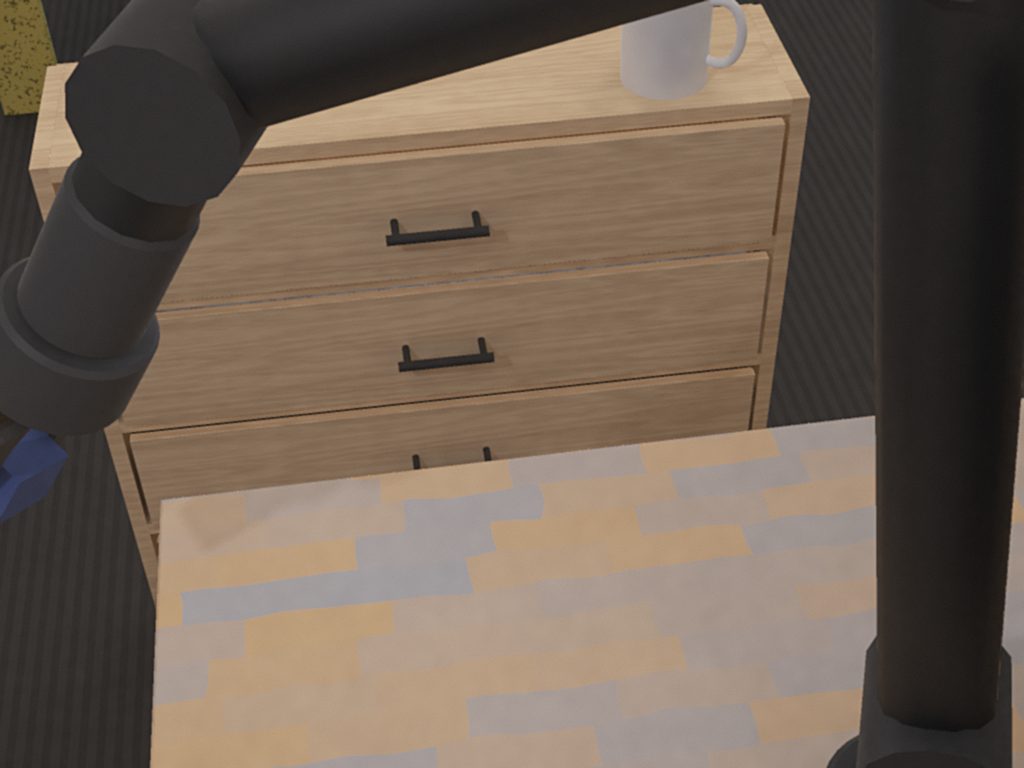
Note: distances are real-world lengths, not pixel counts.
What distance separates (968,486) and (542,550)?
41.3 centimetres

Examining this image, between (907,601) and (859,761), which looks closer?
(907,601)

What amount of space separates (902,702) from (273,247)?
3.014 ft

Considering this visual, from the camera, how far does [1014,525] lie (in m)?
0.977

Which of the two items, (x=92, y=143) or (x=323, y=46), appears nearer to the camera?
(x=323, y=46)

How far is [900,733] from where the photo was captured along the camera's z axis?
70.8cm

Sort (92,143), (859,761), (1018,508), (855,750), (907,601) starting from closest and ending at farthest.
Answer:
(92,143) < (907,601) < (859,761) < (855,750) < (1018,508)

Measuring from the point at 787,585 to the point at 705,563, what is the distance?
54mm

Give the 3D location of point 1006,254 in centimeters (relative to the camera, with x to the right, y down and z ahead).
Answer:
(17.4, -4.6, 52.5)

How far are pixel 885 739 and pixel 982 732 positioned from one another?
0.045 meters

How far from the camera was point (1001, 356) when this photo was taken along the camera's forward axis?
0.556 meters

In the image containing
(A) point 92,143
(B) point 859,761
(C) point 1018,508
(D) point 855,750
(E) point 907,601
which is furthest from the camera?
(C) point 1018,508

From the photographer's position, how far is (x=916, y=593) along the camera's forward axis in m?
0.646

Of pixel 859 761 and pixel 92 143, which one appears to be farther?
pixel 859 761

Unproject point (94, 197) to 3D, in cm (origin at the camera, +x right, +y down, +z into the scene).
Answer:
(-17.6, -7.9, 62.9)

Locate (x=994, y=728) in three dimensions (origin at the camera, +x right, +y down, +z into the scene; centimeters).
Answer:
(23.0, 16.4, 71.1)

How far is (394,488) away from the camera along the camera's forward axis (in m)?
1.013

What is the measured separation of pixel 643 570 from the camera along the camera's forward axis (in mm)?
955

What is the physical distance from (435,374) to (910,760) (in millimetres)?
965

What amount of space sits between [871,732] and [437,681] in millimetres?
278

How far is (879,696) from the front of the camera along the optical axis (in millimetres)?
729

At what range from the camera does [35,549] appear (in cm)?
215.8

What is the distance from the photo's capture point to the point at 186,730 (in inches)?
34.38
